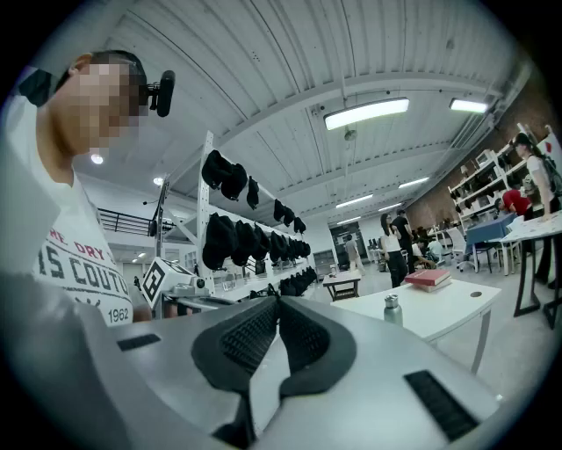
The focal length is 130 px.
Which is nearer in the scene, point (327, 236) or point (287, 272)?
point (287, 272)

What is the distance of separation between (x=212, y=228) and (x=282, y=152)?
6.934 ft

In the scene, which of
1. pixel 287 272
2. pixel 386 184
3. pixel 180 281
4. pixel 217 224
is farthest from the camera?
pixel 386 184

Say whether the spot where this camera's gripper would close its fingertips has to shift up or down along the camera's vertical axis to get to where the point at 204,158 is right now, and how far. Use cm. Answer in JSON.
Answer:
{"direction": "up", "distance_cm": 44.4}

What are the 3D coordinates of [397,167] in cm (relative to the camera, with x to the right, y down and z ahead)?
(333.2, -179.3, 282.6)

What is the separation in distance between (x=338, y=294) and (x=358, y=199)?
2933 millimetres

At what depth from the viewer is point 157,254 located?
27.55 inches

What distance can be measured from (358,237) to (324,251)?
5.529ft

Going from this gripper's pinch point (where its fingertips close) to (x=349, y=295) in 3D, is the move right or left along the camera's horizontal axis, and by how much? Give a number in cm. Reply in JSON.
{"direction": "right", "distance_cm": 124.0}

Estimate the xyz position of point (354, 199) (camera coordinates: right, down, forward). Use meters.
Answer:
(2.319, -0.955, 3.762)

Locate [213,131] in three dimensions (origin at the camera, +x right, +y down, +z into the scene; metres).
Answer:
(-0.886, -1.337, 1.436)

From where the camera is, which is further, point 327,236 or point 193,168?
point 327,236

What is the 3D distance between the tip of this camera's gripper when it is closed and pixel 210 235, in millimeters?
490

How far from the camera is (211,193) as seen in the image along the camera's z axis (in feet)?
3.783

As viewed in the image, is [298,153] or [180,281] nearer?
[180,281]

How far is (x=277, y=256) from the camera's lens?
106.5cm

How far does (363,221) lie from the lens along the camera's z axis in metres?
4.961

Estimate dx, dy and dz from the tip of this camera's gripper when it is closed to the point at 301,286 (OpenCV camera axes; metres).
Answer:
(0.216, 0.484, 1.096)

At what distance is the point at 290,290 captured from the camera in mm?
991

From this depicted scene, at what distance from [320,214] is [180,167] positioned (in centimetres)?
479.0

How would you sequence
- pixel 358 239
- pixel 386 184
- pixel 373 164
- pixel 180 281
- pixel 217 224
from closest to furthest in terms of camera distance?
pixel 180 281 → pixel 217 224 → pixel 373 164 → pixel 386 184 → pixel 358 239

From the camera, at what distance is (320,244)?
16.007 ft

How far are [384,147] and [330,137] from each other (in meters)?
1.410

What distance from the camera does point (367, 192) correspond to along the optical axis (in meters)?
4.297

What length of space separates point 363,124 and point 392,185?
3.560 meters

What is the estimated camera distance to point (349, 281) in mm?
1900

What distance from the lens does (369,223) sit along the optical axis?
4.904 m
